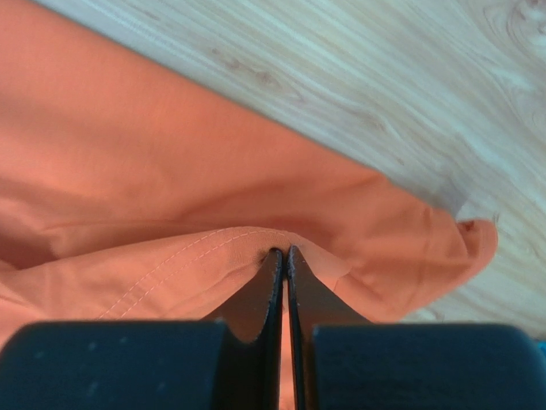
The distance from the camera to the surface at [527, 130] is 220 millimetres.
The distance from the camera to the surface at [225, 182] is 208 millimetres.
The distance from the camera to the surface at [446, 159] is 221 millimetres.
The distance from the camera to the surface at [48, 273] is 199 millimetres.
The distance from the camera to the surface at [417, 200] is 211 millimetres.
